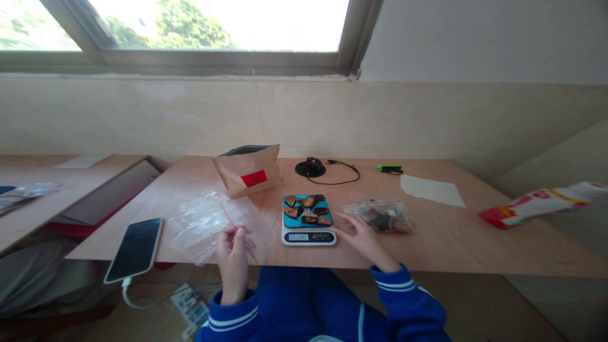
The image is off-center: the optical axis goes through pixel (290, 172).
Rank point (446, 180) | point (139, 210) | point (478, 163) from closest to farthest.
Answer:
point (139, 210) → point (446, 180) → point (478, 163)

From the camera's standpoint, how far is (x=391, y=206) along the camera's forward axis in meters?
0.437

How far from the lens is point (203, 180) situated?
1.858 ft

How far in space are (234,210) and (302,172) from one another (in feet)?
1.019

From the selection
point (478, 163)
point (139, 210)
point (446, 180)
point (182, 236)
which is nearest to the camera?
point (182, 236)

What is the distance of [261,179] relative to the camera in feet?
1.490

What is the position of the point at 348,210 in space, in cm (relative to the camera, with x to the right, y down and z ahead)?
(16.7, 14.6, 43.4)

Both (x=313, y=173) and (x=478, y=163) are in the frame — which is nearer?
(x=313, y=173)

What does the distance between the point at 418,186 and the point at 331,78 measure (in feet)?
1.814

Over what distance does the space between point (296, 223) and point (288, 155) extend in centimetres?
41.5

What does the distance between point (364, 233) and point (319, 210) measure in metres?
0.130

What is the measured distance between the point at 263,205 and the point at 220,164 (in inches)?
8.56

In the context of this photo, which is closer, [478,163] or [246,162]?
[246,162]

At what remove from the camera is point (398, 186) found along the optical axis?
1.751 ft

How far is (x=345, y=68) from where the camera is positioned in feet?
1.398

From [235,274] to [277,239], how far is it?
151mm

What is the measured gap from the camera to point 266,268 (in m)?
0.376

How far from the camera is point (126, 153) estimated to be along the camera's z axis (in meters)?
0.674

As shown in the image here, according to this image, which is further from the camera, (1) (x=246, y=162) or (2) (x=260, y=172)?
(2) (x=260, y=172)

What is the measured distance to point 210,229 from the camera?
39.4 centimetres

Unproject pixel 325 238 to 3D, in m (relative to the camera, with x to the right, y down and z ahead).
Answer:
(0.087, 0.218, 0.374)

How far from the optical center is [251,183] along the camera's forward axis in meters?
0.443

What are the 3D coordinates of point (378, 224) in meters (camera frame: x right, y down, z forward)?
(0.220, 0.176, 0.381)
